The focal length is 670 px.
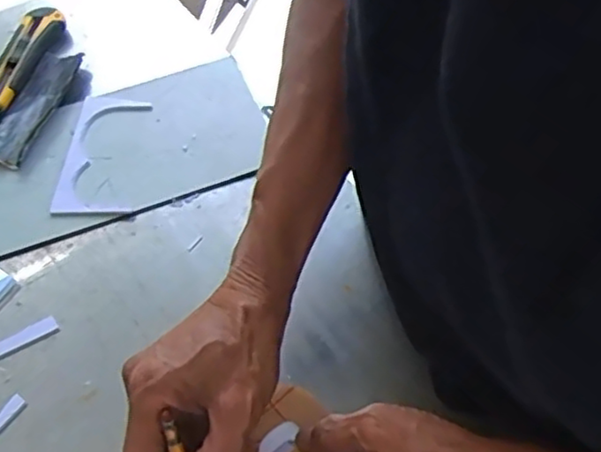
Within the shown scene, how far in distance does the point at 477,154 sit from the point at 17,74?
506mm

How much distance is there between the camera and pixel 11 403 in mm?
466

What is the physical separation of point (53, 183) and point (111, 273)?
0.11 metres

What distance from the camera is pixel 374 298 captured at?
1.688 ft

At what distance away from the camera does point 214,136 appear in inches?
23.14

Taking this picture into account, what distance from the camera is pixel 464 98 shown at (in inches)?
10.37

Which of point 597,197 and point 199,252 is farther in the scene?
point 199,252

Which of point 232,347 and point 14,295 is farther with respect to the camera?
point 14,295

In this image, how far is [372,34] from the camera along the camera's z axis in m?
0.30

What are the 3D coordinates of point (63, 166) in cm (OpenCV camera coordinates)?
(-20.7, -5.2, 56.9)

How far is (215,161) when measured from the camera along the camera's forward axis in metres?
0.57

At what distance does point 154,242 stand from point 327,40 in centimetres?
24.0

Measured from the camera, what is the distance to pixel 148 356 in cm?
36.2

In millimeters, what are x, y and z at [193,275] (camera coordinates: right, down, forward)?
(-83, 39, 522)

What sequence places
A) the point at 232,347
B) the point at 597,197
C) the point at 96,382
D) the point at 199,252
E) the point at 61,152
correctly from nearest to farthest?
1. the point at 597,197
2. the point at 232,347
3. the point at 96,382
4. the point at 199,252
5. the point at 61,152

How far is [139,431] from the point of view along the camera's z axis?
1.154ft

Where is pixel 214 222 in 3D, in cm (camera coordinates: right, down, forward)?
(-7.0, -0.3, 54.4)

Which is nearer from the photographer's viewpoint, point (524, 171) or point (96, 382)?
point (524, 171)

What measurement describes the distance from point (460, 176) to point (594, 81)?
5.9 cm

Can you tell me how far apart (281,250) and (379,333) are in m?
0.16

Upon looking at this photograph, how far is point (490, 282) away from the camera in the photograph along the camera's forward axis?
0.949 ft

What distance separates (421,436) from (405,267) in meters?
0.08

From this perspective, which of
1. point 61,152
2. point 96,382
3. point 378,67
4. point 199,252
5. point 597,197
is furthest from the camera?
point 61,152
